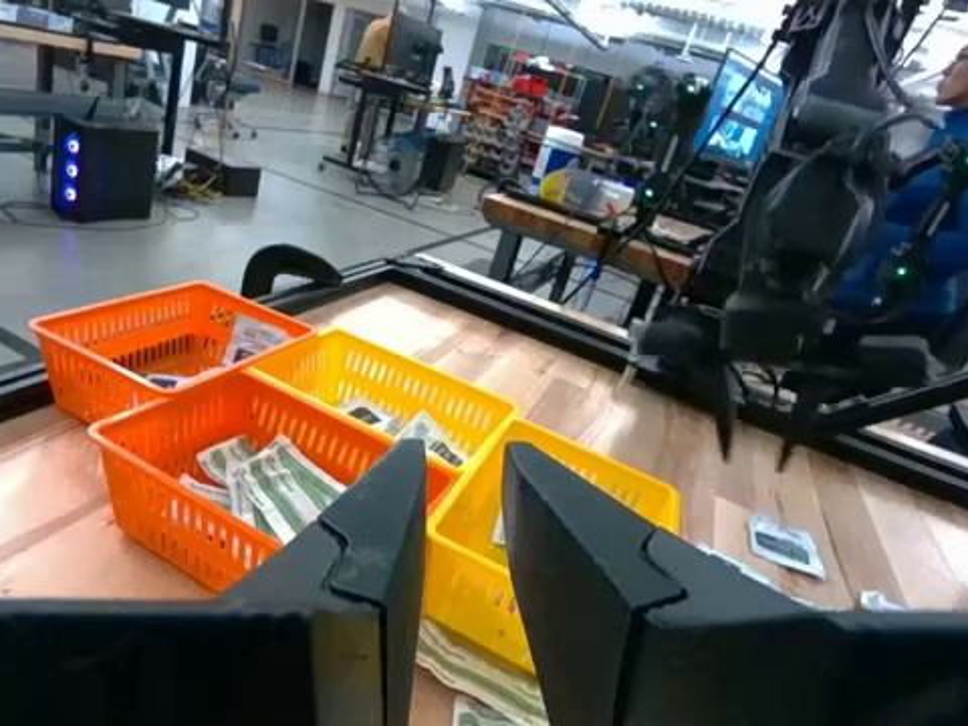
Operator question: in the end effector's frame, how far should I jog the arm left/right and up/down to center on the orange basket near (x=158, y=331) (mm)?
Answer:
The in-plane displacement from the gripper axis to the orange basket near (x=158, y=331) amounts to 196 mm left and 84 mm down.
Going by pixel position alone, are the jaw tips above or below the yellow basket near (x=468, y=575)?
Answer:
The jaw tips appear above the yellow basket near (x=468, y=575) in the shot.
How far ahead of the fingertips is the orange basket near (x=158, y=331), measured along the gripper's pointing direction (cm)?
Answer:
About 36.3 cm.
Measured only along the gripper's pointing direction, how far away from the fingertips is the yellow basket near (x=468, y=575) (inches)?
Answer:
Roughly 6.0 in ahead of the tips.
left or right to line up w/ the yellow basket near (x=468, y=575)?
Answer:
Looks like right.
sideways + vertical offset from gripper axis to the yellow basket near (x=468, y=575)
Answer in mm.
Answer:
Move the gripper 17 mm right and 136 mm down.
